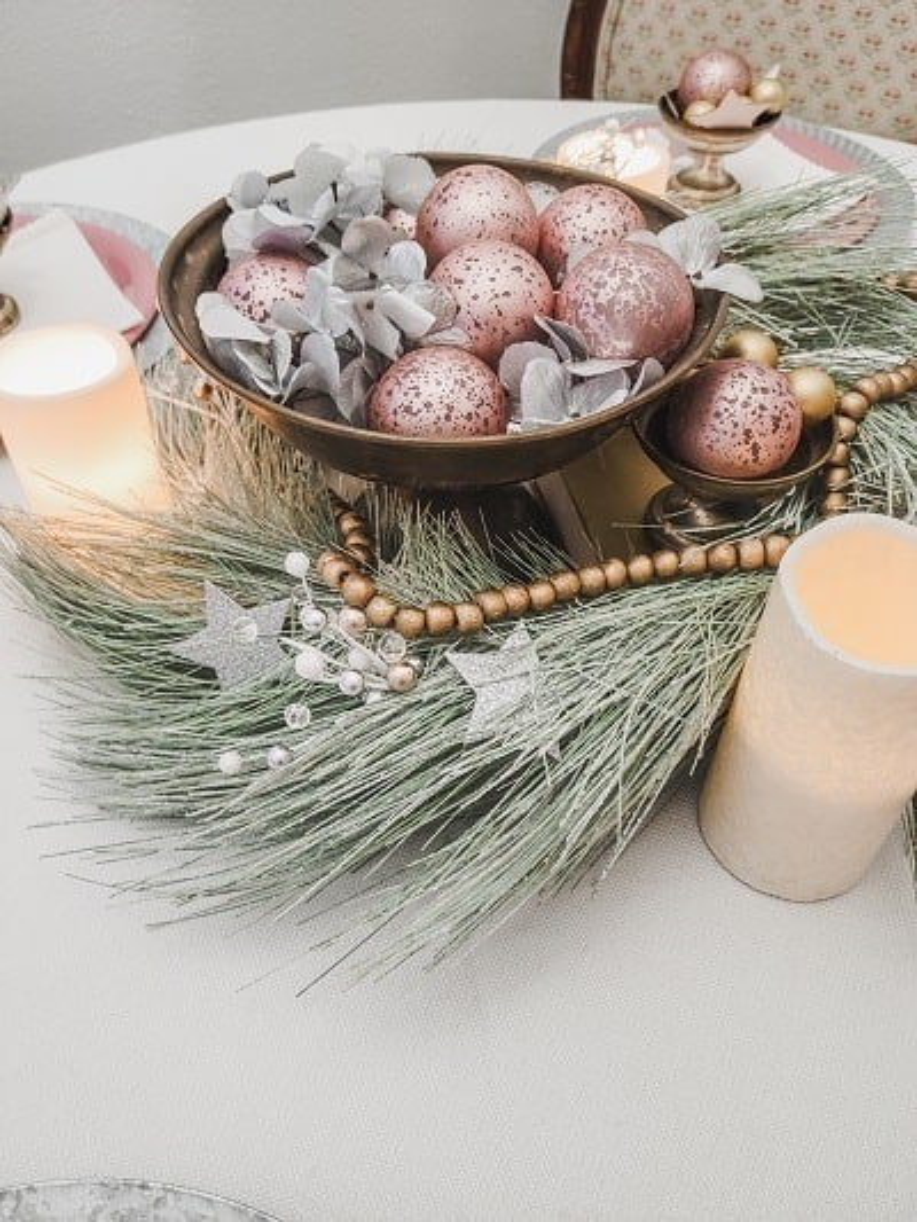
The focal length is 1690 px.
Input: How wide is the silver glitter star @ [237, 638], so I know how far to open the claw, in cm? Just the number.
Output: 5.8
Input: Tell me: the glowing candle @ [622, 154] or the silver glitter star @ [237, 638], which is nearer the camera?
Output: silver glitter star
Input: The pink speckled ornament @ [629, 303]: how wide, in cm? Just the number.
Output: 7.3
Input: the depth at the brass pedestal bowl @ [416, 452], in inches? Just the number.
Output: 33.7
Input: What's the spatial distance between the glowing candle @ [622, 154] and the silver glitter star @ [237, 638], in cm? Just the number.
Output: 62.5
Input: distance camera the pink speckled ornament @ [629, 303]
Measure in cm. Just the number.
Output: 89.6
